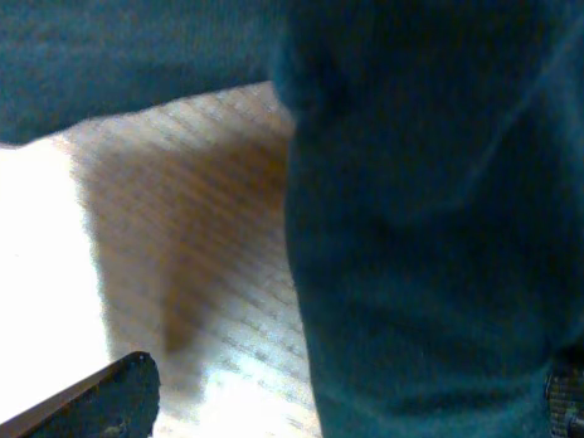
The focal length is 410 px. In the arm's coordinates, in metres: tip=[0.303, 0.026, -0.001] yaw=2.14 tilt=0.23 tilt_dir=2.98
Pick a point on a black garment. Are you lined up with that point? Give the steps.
Black garment: at (515, 202)
Where the gripper would land: (337, 361)
Gap right in the picture: about 0.039 m
Gap up in the picture: about 0.039 m
Picture right, in the arm's axes = (cos(yaw), sin(yaw)) = (cos(2.14), sin(2.14)) = (-0.539, 0.842)
Picture up, in the arm's axes = (-sin(yaw), cos(yaw)) = (-0.842, -0.539)
Move = gap right * picture right + gap up * picture up = 0.039 * (-0.539, 0.842) + 0.039 * (-0.842, -0.539) = (-0.054, 0.012) m
Target = tip + move = (0.303, 0.026) + (-0.054, 0.012) = (0.249, 0.038) m
Length of the move = sqrt((-0.054)^2 + 0.012^2) = 0.055 m
Lined up (within 0.02 m)? 0.055 >= 0.02, so no
